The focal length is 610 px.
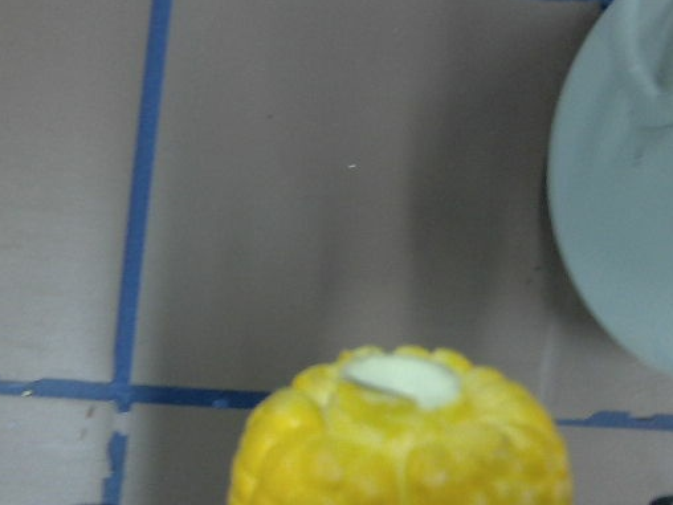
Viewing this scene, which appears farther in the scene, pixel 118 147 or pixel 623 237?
pixel 118 147

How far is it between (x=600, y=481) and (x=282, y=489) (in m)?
0.35

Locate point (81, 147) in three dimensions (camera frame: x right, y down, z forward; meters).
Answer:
(-0.132, -0.054, 0.315)

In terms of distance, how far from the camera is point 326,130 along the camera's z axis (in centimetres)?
33.3

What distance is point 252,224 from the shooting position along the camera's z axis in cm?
33.2

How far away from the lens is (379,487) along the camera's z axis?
0.09 meters

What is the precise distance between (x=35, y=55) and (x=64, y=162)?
0.182ft

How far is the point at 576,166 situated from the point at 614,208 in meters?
0.05

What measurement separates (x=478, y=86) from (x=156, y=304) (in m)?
0.21

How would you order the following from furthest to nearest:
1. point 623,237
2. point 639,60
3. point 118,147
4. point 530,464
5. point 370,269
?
point 370,269 > point 118,147 > point 623,237 > point 639,60 > point 530,464

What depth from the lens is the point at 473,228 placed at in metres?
0.35

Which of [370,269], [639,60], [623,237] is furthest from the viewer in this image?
[370,269]

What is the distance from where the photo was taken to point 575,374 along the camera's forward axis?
368mm

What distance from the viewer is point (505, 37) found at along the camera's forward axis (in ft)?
1.13

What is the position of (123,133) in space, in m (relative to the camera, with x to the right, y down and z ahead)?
(-0.111, -0.062, 0.318)

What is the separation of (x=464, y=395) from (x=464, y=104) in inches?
10.39

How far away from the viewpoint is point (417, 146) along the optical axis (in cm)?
34.2

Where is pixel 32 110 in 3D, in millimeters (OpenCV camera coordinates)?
(-155, -72, 310)

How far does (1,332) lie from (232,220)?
0.13 meters

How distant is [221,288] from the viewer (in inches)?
13.07

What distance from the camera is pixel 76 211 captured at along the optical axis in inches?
12.49

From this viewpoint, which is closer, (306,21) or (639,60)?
(639,60)
